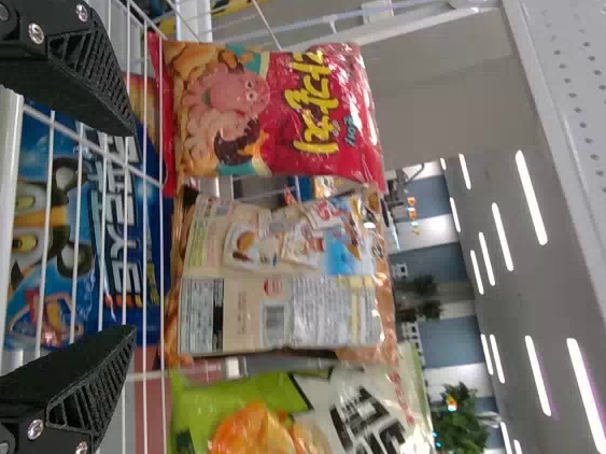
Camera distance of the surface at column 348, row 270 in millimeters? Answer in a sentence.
It's roughly 368 mm from the lens.
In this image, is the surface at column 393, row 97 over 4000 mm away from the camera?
no
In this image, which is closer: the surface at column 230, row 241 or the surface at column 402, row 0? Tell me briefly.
the surface at column 230, row 241
